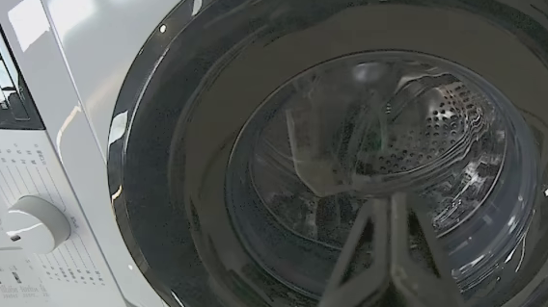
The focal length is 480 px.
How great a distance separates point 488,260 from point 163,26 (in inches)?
15.19

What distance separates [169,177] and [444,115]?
0.831 ft

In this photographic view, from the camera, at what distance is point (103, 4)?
1.237ft

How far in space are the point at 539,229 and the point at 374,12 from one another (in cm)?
28.1

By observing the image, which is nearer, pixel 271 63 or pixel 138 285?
pixel 271 63

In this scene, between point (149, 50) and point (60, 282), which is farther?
point (60, 282)

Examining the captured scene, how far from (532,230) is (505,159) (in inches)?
3.16

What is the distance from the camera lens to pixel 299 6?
0.333 m

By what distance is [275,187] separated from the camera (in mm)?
480

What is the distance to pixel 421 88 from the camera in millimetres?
419

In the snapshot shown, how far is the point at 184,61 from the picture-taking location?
36.7 centimetres

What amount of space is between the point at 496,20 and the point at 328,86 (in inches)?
6.36

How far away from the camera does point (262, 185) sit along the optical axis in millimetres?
475

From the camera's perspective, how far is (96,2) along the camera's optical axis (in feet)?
1.239

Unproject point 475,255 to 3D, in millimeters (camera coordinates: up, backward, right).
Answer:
(-114, -483, 215)

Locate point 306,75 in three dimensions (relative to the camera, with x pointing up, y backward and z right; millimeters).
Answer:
(64, -394, 27)

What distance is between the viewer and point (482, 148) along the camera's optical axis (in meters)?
0.435

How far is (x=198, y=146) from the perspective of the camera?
1.385 feet

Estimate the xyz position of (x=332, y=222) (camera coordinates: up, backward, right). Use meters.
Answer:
(-0.076, -0.509, 0.063)

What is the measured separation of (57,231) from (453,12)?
412 mm

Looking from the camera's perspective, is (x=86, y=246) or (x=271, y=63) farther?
(x=86, y=246)
